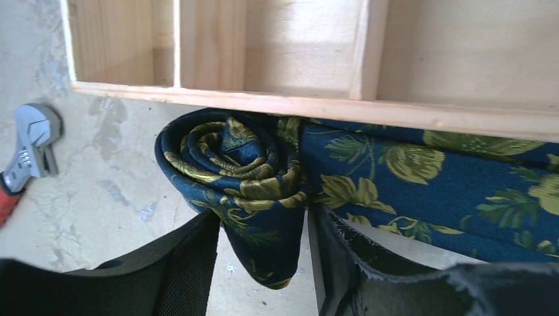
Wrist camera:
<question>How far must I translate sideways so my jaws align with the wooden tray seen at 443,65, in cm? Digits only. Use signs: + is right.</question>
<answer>7.8</answer>
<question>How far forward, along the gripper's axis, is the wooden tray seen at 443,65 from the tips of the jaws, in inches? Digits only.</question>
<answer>1.3</answer>
